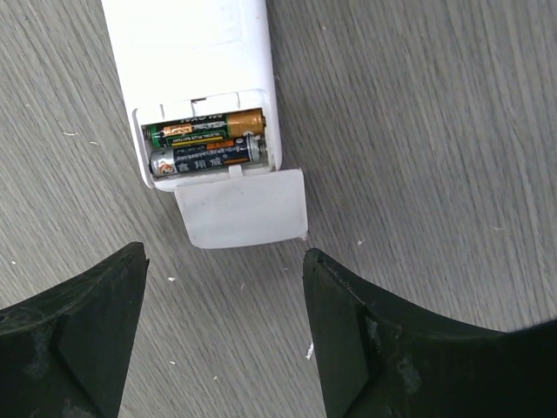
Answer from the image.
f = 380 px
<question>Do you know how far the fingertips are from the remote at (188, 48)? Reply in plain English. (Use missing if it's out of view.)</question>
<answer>The gap from the gripper tips to the remote at (188, 48) is around 7.6cm.</answer>
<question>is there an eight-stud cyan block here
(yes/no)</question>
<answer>no</answer>
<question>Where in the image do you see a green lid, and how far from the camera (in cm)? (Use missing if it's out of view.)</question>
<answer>missing</answer>
